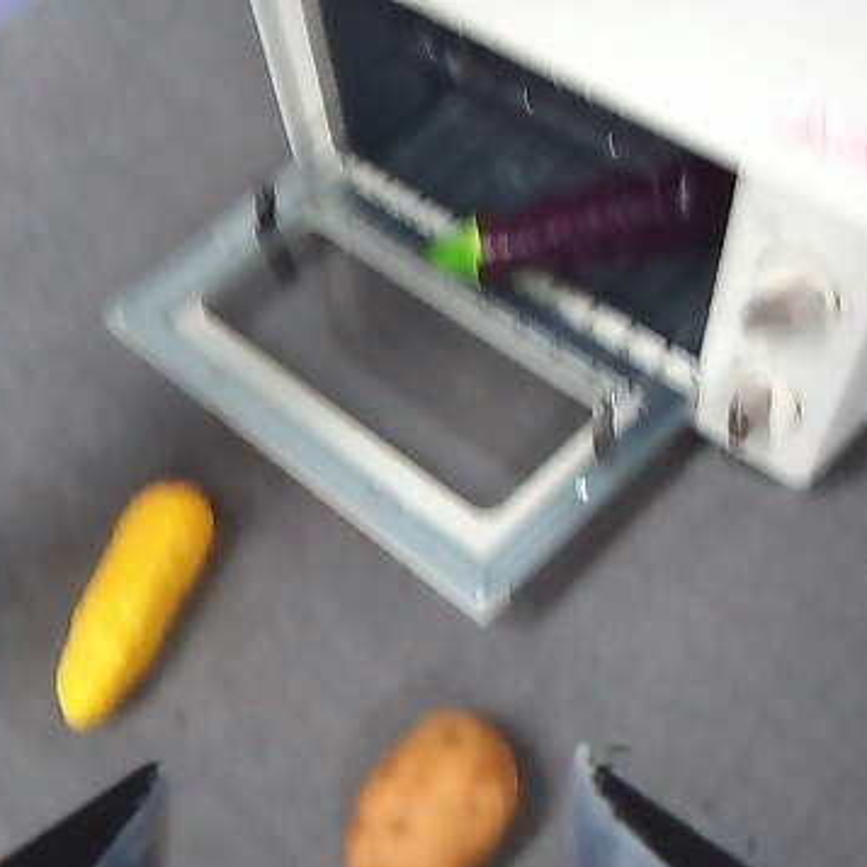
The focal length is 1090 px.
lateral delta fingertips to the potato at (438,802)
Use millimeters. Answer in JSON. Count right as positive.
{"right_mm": 26}
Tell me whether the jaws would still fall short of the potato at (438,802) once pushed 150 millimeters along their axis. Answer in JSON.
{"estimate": true}
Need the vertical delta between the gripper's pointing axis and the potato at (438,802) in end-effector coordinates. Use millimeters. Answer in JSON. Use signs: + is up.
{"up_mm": -184}
